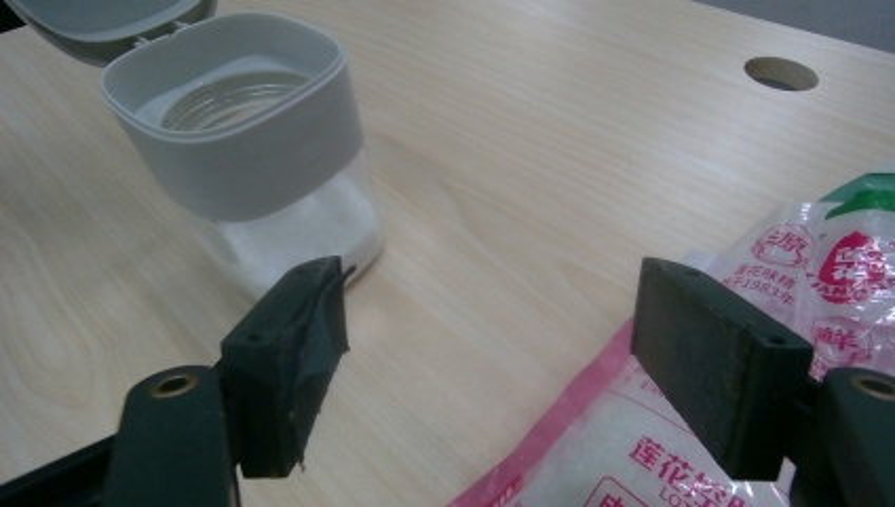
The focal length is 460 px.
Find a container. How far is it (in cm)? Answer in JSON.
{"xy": [254, 136], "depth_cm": 14.2}
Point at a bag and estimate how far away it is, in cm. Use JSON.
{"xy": [843, 275], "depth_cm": 15.2}
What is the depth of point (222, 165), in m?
0.144
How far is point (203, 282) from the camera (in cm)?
22.9
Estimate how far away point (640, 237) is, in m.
0.240
